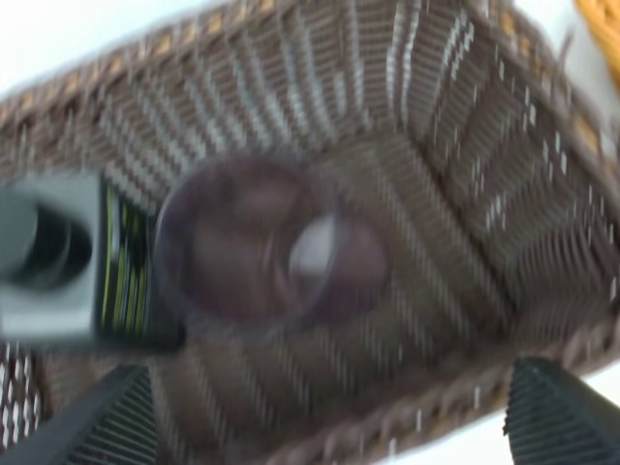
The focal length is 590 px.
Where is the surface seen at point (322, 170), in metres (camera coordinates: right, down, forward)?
(0.004, -0.036, 0.311)

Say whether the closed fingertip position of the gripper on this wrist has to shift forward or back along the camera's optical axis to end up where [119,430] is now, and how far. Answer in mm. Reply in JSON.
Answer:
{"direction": "back", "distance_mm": 19}

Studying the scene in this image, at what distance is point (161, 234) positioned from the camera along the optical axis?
0.844ft

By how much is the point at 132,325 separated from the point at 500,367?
0.134m

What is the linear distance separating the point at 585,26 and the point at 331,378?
0.229m

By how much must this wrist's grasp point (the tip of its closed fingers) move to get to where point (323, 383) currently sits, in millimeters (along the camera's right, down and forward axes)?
(1, 39, 155)

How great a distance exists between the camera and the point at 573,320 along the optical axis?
20.8cm

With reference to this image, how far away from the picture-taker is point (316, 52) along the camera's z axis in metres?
0.270

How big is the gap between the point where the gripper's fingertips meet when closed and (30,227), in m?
0.104

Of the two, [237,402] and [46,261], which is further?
[237,402]

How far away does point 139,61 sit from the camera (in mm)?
245

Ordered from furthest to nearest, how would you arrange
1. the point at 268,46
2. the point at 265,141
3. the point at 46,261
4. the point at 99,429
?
the point at 265,141
the point at 268,46
the point at 46,261
the point at 99,429

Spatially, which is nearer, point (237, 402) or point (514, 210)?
point (514, 210)

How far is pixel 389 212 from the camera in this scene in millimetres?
299

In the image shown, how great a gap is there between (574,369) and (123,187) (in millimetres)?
218

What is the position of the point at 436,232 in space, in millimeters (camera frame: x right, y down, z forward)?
(61, -2, 293)

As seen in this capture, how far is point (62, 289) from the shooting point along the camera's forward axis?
0.194 metres

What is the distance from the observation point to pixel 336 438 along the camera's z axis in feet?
0.605

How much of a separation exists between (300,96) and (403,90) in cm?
5.1

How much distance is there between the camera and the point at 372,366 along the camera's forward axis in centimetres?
27.8

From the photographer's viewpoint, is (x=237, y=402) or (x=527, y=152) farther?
(x=237, y=402)

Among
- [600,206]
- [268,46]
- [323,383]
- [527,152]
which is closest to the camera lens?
[600,206]

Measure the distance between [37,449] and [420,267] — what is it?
223mm

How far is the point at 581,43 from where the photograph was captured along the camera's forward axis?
31.5 cm

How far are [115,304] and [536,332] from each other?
0.531 ft

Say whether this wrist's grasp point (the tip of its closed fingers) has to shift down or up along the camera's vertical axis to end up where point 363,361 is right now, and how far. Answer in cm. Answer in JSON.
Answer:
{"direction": "down", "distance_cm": 2.9}

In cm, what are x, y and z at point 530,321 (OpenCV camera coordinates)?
(9.3, 3.6, 25.6)
